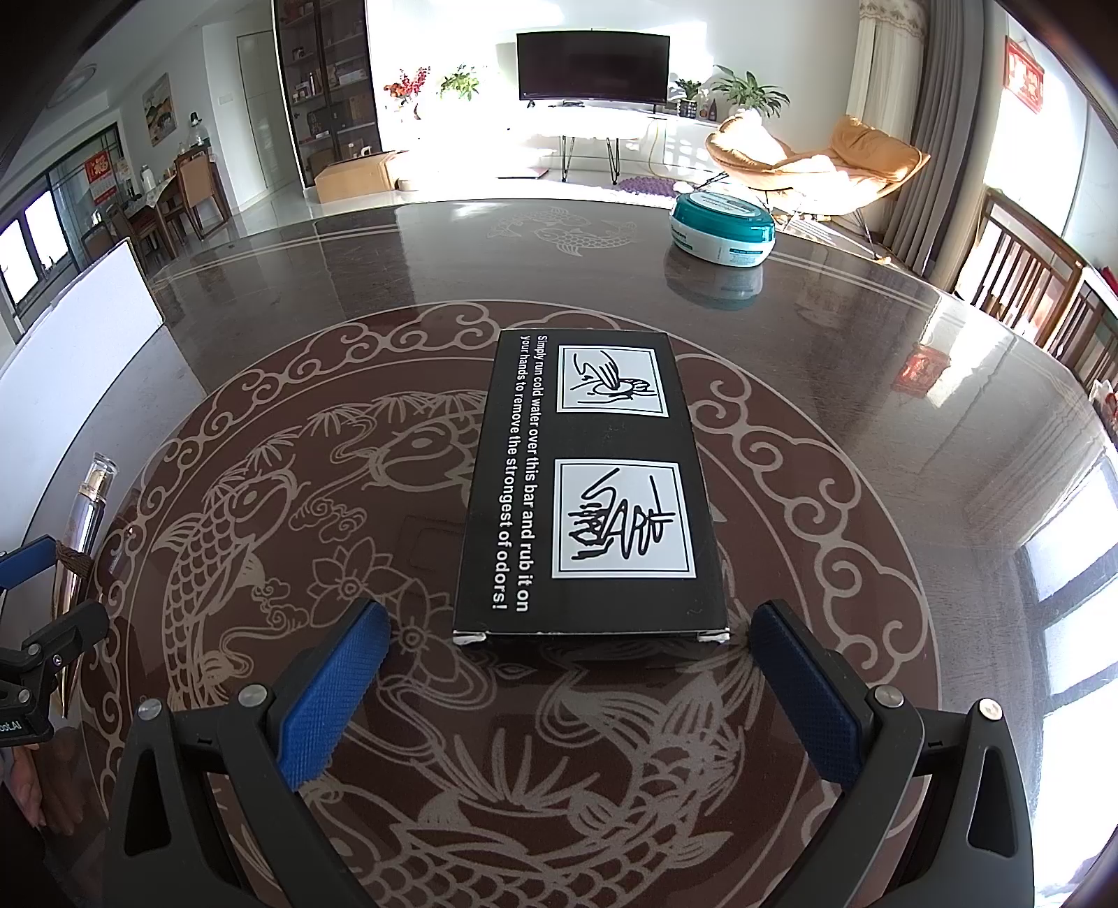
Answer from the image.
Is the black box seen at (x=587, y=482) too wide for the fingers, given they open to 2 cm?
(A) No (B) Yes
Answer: (B) Yes
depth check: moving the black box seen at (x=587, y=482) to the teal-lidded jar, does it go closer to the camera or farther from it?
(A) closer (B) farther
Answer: (B) farther
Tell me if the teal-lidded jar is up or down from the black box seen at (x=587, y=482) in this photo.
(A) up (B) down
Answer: (A) up
